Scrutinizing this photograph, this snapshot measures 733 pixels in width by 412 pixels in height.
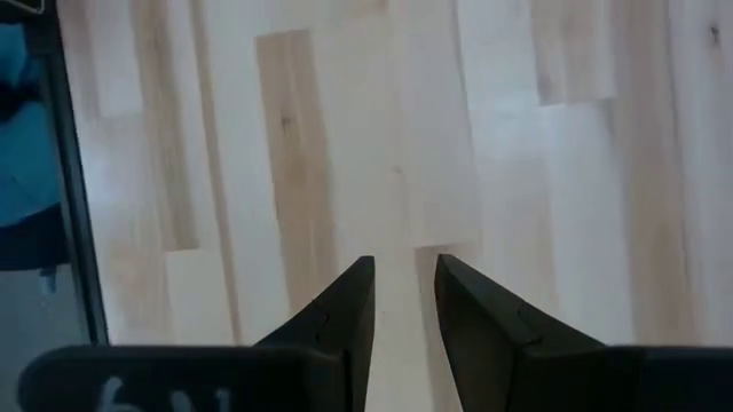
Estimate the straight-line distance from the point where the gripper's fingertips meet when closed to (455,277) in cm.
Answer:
2.3

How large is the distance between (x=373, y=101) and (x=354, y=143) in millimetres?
30

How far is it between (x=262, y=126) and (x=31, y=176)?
185 millimetres

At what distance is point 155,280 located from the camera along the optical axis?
270 mm

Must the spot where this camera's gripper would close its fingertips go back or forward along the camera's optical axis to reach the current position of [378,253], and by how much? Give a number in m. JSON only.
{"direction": "forward", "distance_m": 0.141}

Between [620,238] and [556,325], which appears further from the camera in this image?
[620,238]

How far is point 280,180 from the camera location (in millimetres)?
254

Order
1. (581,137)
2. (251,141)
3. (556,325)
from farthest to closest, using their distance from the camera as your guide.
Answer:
(251,141) > (581,137) > (556,325)

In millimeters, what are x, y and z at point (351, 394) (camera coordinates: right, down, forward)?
(-4, 33, 66)

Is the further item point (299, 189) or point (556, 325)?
point (299, 189)

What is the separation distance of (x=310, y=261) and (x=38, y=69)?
9.51 inches

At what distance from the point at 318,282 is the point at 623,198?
7.99 inches

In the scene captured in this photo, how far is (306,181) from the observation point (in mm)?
252

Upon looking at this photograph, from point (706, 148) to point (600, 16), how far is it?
0.336ft

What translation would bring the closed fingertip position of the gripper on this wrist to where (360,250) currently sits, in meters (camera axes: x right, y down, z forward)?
(-0.018, 0.009, 0.142)

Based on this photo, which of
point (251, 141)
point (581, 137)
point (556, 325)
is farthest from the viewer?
point (251, 141)

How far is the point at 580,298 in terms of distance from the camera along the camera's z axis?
23.8cm

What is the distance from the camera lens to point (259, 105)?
252mm

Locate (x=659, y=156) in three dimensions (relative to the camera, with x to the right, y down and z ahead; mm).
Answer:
(177, -33, 227)

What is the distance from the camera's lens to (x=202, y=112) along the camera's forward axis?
25.7cm

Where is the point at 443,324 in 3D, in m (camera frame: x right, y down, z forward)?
(0.019, 0.030, 0.096)

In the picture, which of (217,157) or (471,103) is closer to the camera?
(471,103)

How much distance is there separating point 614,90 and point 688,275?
124mm

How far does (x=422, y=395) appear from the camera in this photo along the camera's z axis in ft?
0.833

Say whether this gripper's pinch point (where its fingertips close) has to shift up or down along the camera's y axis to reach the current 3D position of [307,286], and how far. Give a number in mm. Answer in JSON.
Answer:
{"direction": "down", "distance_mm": 35}

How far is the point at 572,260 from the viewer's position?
0.778 ft

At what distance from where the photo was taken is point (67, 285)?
297 mm
